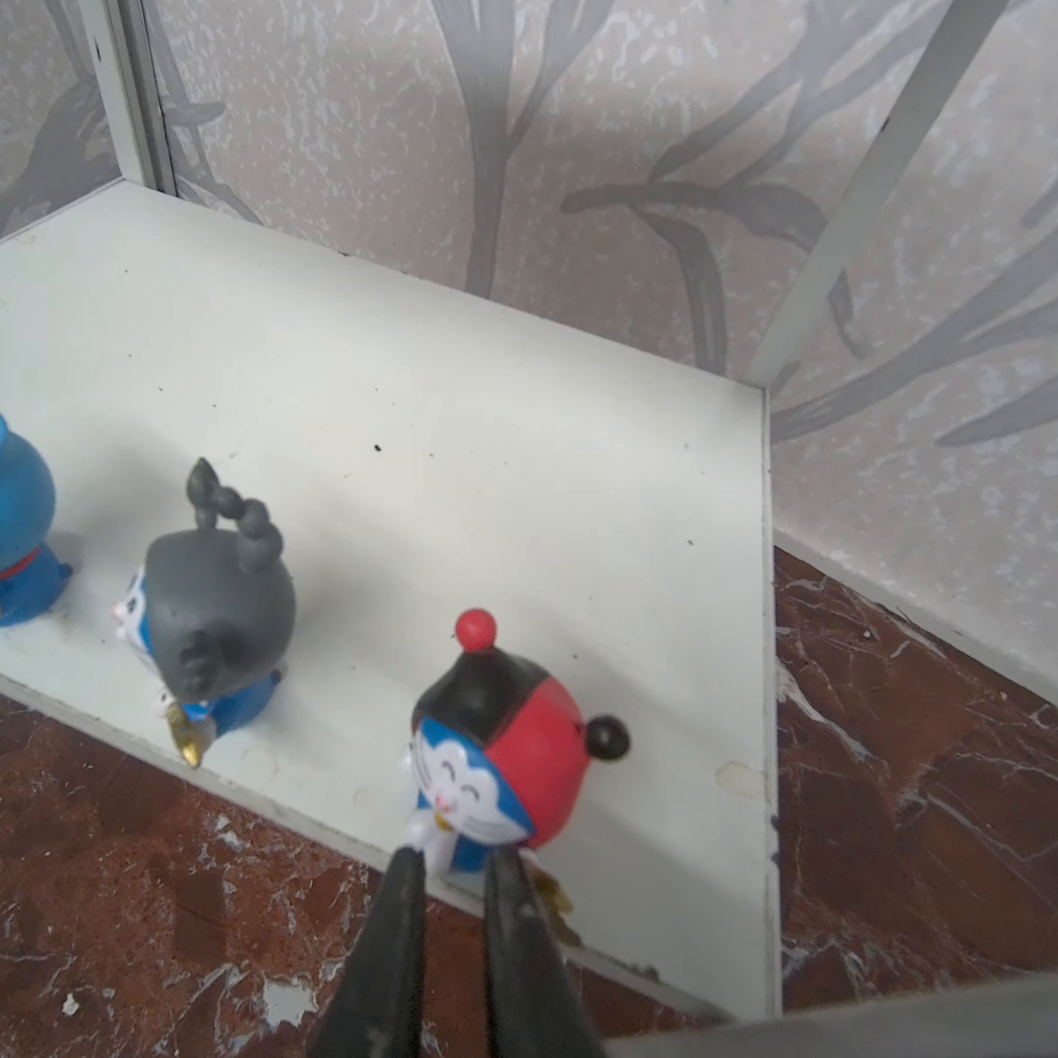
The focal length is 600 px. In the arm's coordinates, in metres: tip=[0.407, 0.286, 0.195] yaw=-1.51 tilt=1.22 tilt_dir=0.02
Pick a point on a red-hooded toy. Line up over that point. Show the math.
Red-hooded toy: at (517, 761)
Going straight down, the gripper lands at: (441, 873)
Gap right in the image ≈ 0.010 m
Gap up in the image ≈ 0.009 m
Image right, in the arm's axes = (cos(yaw), sin(yaw)) = (cos(-1.51), sin(-1.51)) = (0.061, -0.998)
Image up, in the arm's axes = (-sin(yaw), cos(yaw)) = (0.998, 0.061)
Move = gap right × image right + gap up × image up = 0.010 × (0.061, -0.998) + 0.009 × (0.998, 0.061) = (0.010, -0.009) m
New position = tip + move = (0.407, 0.286) + (0.010, -0.009) = (0.417, 0.277) m
Length of the move = √(0.010² + (-0.009)²) = 0.013 m
Already lined up (within 0.02 m)? 0.013 < 0.02, so yes
